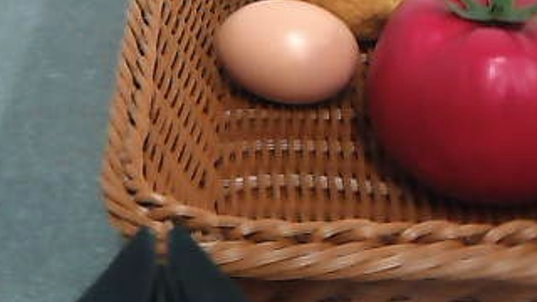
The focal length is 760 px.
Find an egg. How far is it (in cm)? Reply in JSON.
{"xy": [286, 47], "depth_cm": 30.7}
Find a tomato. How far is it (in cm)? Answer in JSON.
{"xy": [499, 91], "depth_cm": 23.5}
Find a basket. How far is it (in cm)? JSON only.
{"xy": [183, 168], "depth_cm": 26.8}
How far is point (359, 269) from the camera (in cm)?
19.3
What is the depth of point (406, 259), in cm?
19.2
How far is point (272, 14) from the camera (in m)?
0.32
